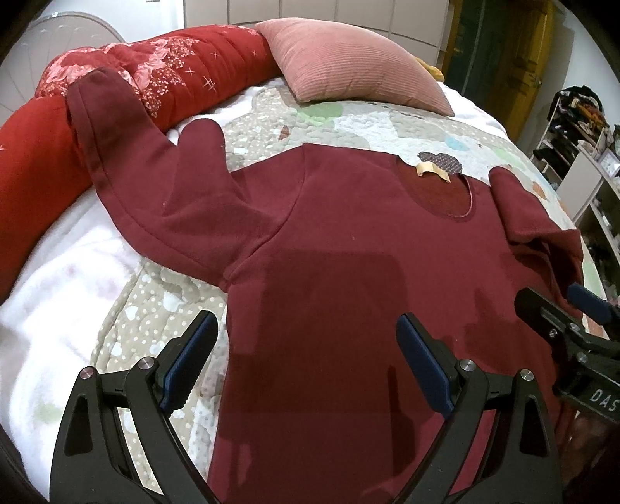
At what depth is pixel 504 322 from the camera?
0.14 metres

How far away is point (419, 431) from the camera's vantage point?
99 millimetres

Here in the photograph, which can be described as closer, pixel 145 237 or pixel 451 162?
pixel 145 237

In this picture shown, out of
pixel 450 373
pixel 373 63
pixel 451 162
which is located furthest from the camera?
pixel 373 63

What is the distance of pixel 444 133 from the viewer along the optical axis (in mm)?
355

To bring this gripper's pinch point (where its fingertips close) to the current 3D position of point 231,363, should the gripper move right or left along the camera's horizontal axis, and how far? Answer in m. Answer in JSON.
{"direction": "left", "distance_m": 0.043}

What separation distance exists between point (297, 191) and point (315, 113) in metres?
0.20

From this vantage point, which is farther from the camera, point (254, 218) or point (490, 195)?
point (490, 195)

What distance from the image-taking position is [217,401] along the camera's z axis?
112mm

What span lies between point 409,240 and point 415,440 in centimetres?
15.0

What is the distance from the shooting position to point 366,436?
0.325 ft

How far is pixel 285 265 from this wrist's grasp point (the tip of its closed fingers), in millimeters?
38

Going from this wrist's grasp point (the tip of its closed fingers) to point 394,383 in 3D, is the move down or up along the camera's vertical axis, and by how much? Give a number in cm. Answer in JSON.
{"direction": "down", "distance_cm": 4.2}

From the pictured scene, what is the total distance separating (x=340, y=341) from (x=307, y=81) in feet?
1.21

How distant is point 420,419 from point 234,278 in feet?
0.48

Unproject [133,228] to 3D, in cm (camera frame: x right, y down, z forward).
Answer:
(-15.5, -2.2, 17.0)

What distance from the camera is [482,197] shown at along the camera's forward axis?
9.28 inches

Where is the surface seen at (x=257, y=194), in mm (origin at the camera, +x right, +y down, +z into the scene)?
(-46, -54, 211)

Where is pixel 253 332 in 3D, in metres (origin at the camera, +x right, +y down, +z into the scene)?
(-0.031, 0.045, 0.130)

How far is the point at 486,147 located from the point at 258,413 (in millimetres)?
584

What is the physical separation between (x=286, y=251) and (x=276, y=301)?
37mm

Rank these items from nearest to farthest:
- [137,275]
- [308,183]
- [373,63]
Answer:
[137,275] → [308,183] → [373,63]

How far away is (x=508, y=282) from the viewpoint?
16.3cm

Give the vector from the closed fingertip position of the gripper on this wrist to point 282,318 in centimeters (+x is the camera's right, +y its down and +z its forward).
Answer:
(-1.4, 0.3, 0.6)

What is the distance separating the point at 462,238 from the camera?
0.19m

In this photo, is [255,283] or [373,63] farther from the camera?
[373,63]

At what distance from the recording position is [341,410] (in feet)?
0.36
